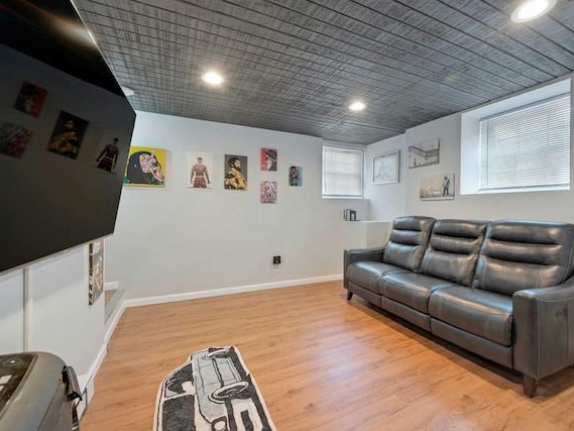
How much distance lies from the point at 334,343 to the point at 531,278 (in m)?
1.65

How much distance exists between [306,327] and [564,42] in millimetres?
2996

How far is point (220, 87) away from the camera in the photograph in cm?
245

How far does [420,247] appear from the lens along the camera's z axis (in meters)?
2.86

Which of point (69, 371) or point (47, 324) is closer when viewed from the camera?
point (69, 371)

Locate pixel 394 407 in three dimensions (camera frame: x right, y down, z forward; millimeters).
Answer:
(637, 1123, 1448)

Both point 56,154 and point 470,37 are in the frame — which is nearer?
point 56,154

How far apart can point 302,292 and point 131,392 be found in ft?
7.49

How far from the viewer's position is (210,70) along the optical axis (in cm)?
214

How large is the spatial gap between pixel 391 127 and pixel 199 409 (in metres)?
3.76

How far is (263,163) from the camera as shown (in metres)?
3.71

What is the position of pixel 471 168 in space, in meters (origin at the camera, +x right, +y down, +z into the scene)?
(2.19, -0.56, 2.87)

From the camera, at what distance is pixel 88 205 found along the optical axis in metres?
1.27

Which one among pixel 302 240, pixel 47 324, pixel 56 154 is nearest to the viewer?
pixel 56 154

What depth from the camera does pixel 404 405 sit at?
1.46m

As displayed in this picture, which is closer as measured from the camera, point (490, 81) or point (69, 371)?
point (69, 371)

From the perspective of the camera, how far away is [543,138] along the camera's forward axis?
2.33 m

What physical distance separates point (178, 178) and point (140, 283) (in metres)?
1.37

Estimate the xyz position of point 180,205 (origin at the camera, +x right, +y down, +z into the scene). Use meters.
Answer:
(-1.37, -0.13, 3.31)

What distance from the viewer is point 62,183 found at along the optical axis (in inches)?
38.6

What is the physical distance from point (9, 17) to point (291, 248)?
350 cm

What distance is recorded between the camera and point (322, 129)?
3700 mm

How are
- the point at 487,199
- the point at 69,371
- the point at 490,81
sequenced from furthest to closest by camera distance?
the point at 487,199
the point at 490,81
the point at 69,371
